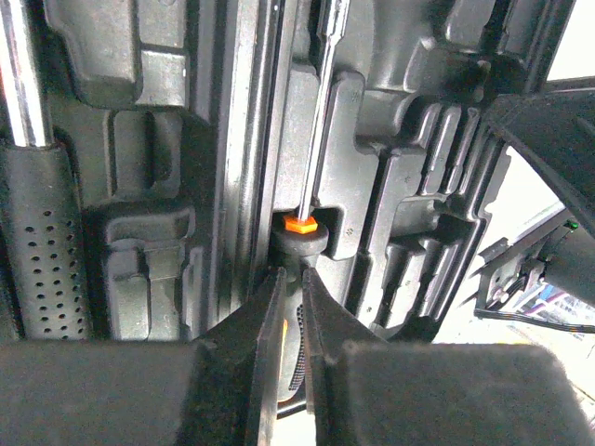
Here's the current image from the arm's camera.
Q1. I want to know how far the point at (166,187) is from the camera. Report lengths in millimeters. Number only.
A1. 114

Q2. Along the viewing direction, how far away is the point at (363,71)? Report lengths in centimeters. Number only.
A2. 12.7

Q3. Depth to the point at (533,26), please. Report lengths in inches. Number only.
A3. 5.8

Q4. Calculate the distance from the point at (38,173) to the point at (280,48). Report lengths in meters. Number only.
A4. 0.067

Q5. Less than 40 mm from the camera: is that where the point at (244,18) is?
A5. No.

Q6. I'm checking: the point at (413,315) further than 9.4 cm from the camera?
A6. Yes.

